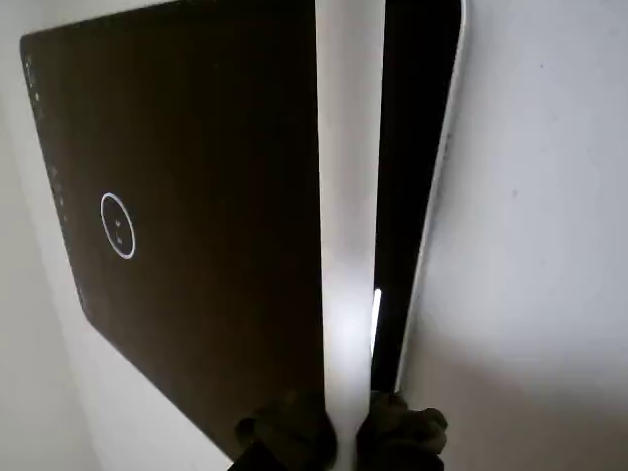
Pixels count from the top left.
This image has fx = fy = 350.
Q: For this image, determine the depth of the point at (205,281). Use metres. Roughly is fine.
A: Close to 0.14 m.
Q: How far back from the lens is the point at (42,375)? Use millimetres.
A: Roughly 425 mm from the viewpoint.
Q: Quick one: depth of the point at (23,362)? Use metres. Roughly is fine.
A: The depth is 0.40 m.
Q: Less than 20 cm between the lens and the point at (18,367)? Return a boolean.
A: False
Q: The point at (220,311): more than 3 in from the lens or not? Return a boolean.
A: True
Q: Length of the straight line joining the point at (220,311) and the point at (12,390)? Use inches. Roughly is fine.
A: Straight line: 18 in.
